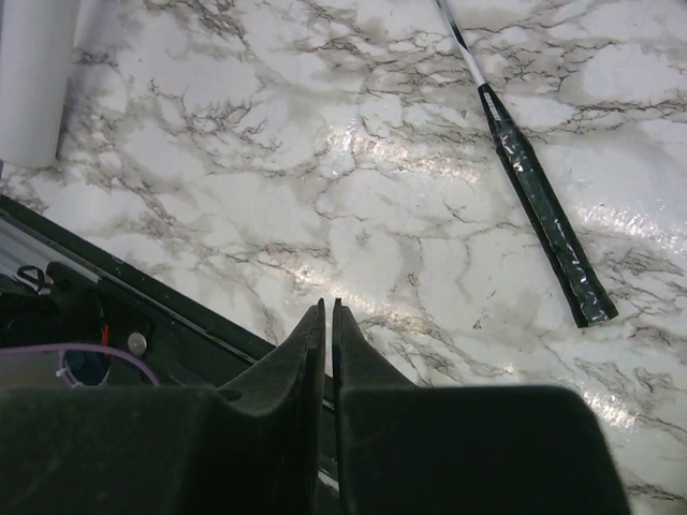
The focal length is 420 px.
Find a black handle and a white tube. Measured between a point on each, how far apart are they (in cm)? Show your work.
Black handle: at (590, 303), depth ≈ 31.1 cm
White tube: at (37, 32), depth ≈ 47.8 cm
Difference in the image plane ≈ 61.1 cm
Depth difference = 47.8 - 31.1 = 16.7 cm
Straight-line distance = sqrt(difference in the image plane^2 + depth difference^2) = sqrt(61.1^2 + 16.7^2) = 63.3 cm
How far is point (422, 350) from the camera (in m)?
0.386
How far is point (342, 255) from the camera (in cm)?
41.2
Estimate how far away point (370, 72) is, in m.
0.394
